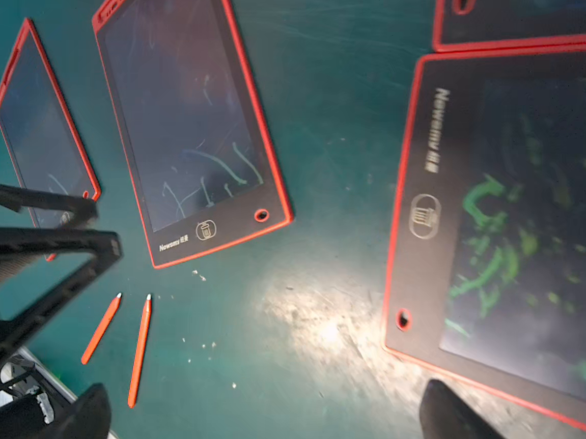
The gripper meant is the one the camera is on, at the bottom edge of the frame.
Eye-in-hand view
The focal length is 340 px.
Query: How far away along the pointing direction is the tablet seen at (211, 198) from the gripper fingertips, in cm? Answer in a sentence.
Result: Only counting the approach direction, the tablet seen at (211, 198) is forward of the fingertip plane by 17.0 cm.
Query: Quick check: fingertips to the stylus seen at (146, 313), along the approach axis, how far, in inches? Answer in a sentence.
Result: Only counting the approach direction, the stylus seen at (146, 313) is forward of the fingertip plane by 6.9 in.
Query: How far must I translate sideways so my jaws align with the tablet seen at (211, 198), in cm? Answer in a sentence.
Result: To be in line with the tablet seen at (211, 198), the fingertips should slide 4.0 cm to the left.
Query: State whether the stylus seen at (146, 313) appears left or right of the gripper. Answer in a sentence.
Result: With respect to the fingers, the stylus seen at (146, 313) is located on the left.
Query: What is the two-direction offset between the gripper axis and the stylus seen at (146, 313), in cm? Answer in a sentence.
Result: The in-plane displacement from the gripper axis to the stylus seen at (146, 313) amounts to 10.6 cm to the left and 12.3 cm down.
